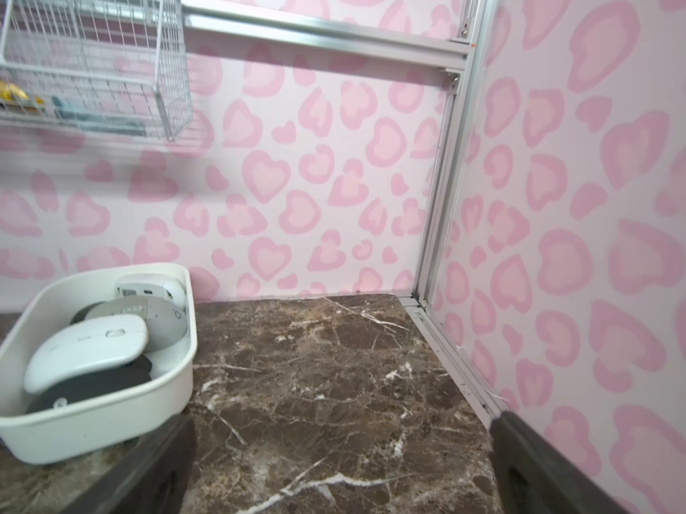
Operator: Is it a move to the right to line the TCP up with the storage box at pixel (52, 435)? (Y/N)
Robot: N
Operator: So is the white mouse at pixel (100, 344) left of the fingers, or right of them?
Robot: left
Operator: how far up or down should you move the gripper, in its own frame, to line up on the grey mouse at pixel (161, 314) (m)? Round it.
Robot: 0.15 down
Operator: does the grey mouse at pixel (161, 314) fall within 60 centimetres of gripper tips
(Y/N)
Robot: Y
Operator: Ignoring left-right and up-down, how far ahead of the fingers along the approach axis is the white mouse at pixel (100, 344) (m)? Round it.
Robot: 0.18
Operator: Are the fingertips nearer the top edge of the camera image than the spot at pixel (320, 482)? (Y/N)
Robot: Y
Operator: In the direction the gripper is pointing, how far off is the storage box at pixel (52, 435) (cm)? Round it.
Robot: 10
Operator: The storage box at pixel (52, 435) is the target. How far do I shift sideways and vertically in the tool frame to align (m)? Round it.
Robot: 0.23 left; 0.14 down
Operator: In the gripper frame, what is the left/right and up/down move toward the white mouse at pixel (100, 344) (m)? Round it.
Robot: 0.24 left; 0.12 down
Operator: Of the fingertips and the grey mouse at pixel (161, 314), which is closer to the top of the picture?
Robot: the grey mouse at pixel (161, 314)
